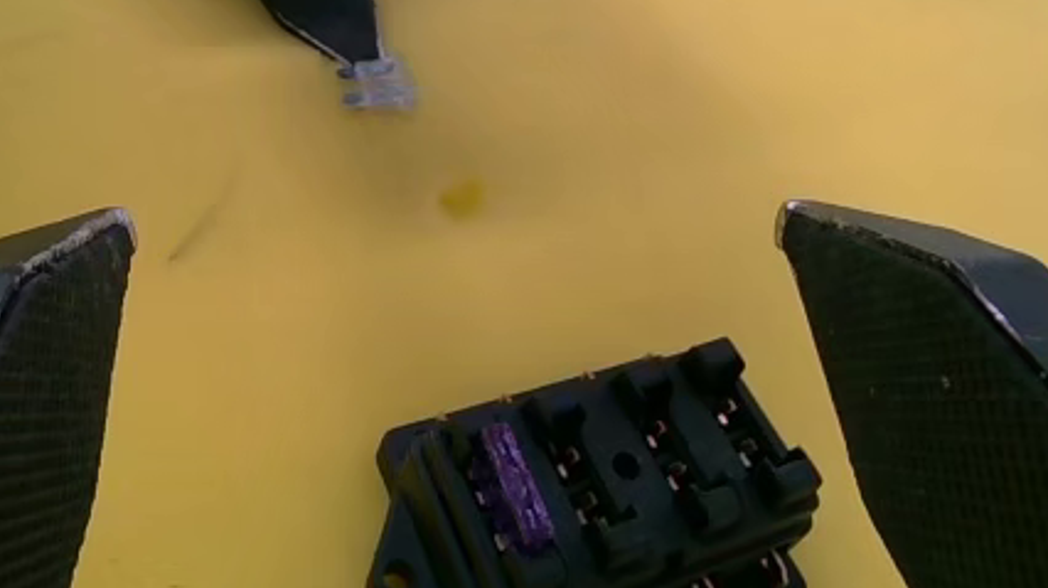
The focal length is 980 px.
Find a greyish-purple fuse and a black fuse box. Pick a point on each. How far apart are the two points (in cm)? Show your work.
Greyish-purple fuse: pixel (503, 473), depth ≈ 15.5 cm
Black fuse box: pixel (589, 527), depth ≈ 15.6 cm
Gap in the image plane ≈ 1.7 cm
Depth gap = 15.6 - 15.5 = 0.1 cm
Straight-line distance = √(gap in the image plane² + depth gap²) = √(1.7² + 0.1²) = 1.7 cm
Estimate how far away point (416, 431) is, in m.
0.184
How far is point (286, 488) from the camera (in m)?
0.182
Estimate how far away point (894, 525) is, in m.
0.084
